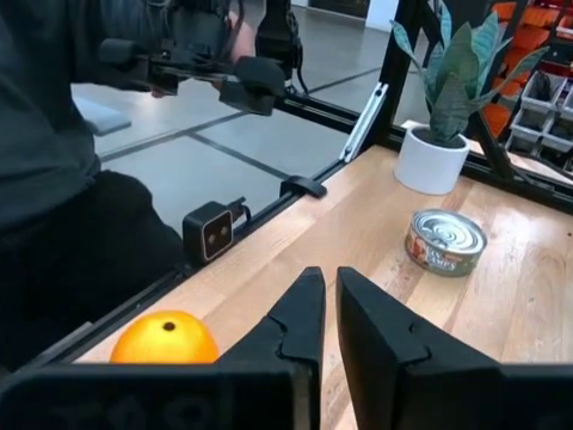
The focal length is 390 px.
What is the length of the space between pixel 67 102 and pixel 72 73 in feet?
0.136

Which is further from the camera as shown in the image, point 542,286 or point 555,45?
point 555,45

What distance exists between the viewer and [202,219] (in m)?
0.373

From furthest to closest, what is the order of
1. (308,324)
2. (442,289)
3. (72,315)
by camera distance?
(72,315) > (442,289) > (308,324)

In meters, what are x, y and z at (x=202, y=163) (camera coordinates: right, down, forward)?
(-0.493, -0.304, 2.266)

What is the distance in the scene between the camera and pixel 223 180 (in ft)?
7.005

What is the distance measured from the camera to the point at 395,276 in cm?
41.5

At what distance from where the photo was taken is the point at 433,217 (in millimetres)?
454

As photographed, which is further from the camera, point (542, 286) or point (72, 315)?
point (72, 315)

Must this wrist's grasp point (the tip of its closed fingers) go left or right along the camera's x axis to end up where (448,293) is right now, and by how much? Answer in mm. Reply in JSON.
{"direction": "right", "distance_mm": 159}

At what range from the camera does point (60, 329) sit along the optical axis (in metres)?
0.541

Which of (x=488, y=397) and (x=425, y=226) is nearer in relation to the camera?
(x=488, y=397)

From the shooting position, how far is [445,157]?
54.3 cm

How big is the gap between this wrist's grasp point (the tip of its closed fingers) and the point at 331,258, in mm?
321

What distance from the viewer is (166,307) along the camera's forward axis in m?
0.341

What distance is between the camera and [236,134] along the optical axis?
264.6cm

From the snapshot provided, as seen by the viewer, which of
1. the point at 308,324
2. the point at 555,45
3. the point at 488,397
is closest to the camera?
the point at 488,397

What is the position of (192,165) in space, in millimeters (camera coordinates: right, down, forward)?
(-543, -287, 2238)

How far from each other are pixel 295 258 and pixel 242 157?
80.11 inches

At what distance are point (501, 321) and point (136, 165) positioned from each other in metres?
2.105

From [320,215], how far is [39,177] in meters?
0.356

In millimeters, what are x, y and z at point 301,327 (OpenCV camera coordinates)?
(3, 20, 68)

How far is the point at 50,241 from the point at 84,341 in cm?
27.0

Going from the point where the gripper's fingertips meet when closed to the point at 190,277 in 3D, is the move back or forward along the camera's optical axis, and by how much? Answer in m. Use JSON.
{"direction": "forward", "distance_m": 0.267}

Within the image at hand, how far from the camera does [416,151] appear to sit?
558mm

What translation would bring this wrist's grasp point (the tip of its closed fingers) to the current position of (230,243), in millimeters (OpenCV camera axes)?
(-71, 11, 305)

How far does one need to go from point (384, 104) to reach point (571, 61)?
6.278 ft
